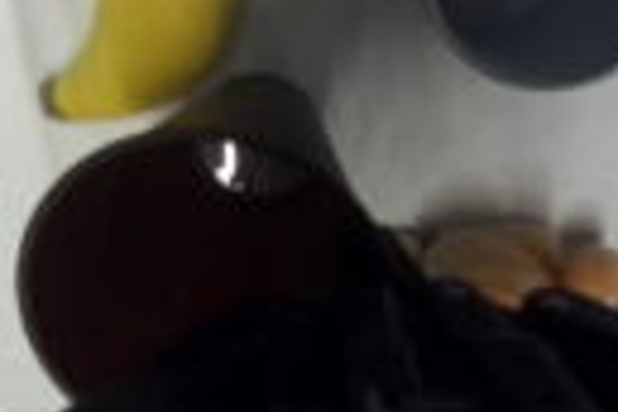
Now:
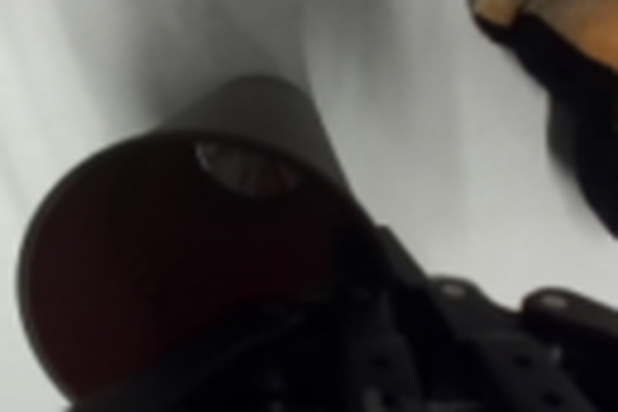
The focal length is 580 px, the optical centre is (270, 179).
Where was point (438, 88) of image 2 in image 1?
hidden
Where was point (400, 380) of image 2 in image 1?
on the gripper
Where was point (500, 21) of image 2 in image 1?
hidden
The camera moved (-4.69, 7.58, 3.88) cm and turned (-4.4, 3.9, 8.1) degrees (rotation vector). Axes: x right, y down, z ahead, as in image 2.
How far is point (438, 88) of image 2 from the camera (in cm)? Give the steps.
Same point in image 1: hidden, so can't triangulate
Depth ~ 25.8 cm
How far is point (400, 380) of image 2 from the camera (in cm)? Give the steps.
Same point in image 1: it moves with the camera, so can't triangulate
Depth ~ 8.5 cm
